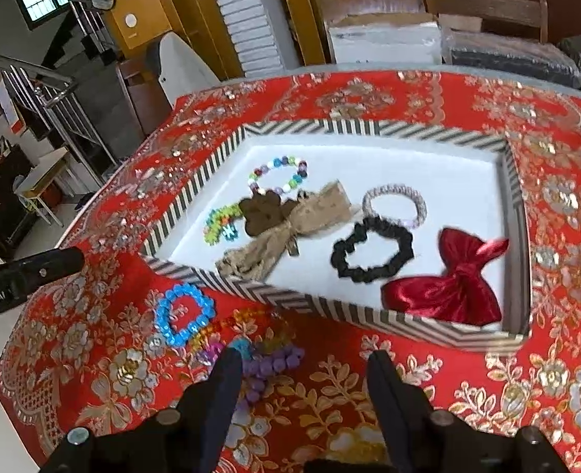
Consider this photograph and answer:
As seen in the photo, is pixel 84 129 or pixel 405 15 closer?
pixel 405 15

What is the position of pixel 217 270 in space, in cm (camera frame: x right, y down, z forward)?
(-6.3, 2.9, 26.6)

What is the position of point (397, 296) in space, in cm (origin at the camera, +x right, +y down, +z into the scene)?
(7.4, 4.0, 20.8)

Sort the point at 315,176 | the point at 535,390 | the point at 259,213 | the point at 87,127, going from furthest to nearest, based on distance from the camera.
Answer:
1. the point at 87,127
2. the point at 315,176
3. the point at 259,213
4. the point at 535,390

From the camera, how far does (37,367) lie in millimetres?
270

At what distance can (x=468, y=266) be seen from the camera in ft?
0.647

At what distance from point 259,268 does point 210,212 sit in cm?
13.2

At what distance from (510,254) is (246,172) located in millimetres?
301

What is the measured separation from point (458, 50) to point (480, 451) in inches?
27.84

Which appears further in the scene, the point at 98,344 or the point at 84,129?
the point at 84,129

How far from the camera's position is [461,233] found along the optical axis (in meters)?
0.226

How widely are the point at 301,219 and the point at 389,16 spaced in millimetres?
801

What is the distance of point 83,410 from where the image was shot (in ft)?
0.715

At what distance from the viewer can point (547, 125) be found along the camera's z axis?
32.1cm

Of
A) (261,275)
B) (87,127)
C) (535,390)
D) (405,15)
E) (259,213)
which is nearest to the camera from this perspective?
(535,390)

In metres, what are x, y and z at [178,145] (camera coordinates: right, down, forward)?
(-0.198, -0.165, 0.521)

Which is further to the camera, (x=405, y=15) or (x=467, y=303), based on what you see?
(x=405, y=15)

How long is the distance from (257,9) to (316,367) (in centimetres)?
120.6

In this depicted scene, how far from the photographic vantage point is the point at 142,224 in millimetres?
383

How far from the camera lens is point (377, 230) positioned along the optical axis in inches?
10.12

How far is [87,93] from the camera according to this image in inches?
96.49

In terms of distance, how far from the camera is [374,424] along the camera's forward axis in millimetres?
165

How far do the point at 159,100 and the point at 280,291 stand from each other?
50.29 inches
